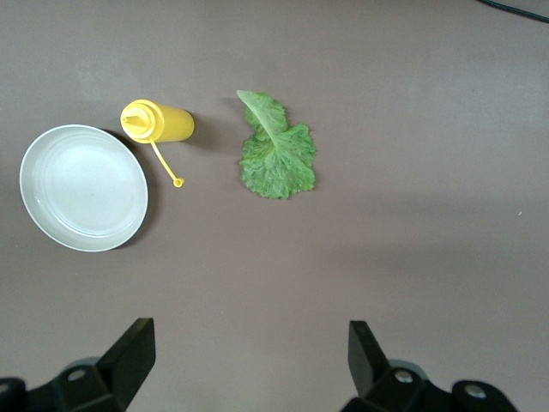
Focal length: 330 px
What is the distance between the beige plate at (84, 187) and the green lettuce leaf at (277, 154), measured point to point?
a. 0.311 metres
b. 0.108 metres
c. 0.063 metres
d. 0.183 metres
a.

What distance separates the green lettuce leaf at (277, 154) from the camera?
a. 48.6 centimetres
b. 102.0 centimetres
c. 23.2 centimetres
a.

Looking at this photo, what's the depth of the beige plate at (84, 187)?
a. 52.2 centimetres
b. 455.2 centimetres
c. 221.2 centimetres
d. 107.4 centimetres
a.

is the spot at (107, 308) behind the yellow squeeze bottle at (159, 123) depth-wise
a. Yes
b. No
a.

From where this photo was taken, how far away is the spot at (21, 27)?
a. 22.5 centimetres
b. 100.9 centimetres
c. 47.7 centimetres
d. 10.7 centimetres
c.

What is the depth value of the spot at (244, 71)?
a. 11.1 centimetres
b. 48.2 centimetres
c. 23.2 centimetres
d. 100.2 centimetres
b.

